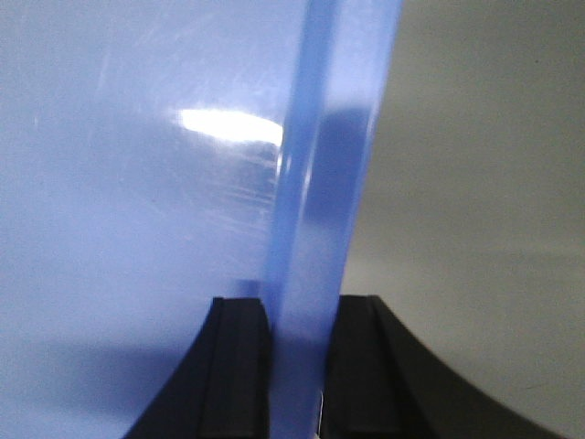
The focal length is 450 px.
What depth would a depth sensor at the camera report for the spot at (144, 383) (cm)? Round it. 14cm
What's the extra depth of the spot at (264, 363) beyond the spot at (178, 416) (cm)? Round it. 2cm
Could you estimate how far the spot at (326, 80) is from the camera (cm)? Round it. 11cm
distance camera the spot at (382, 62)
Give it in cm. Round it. 10cm
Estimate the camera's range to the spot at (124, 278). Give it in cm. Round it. 14cm
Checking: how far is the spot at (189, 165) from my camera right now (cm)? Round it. 14cm
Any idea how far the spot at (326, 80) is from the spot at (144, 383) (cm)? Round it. 11cm
